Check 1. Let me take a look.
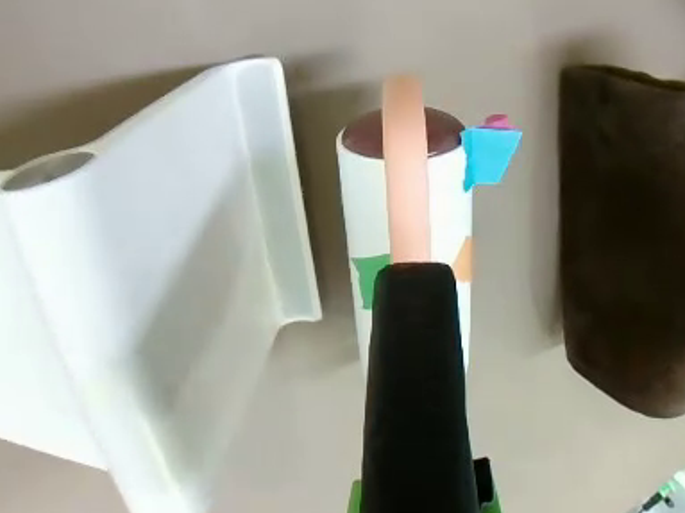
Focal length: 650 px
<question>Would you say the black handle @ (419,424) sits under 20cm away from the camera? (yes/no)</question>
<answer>yes</answer>
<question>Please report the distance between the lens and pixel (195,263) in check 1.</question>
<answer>approximately 18.4cm</answer>
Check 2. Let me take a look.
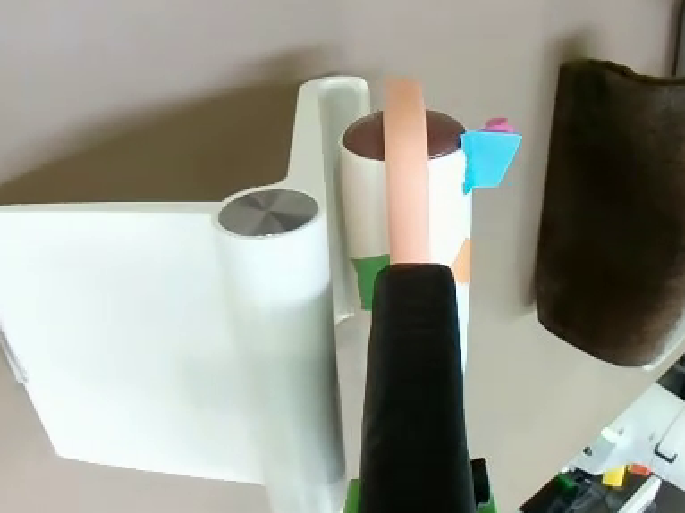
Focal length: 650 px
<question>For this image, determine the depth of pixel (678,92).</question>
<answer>approximately 28.1cm</answer>
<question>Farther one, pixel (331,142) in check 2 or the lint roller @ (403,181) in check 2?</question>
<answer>pixel (331,142) in check 2</answer>
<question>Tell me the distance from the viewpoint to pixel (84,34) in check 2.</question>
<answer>approximately 17.4cm</answer>
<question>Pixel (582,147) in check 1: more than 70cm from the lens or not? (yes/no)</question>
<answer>no</answer>
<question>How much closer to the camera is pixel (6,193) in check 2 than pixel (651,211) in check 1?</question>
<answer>9.0cm</answer>
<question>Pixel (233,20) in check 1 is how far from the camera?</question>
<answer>approximately 21.6cm</answer>
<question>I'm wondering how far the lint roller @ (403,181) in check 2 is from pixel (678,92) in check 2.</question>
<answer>approximately 19.1cm</answer>
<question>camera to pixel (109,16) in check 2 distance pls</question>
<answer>approximately 17.7cm</answer>
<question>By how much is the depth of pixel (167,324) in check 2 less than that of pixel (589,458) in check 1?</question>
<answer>26.6cm</answer>
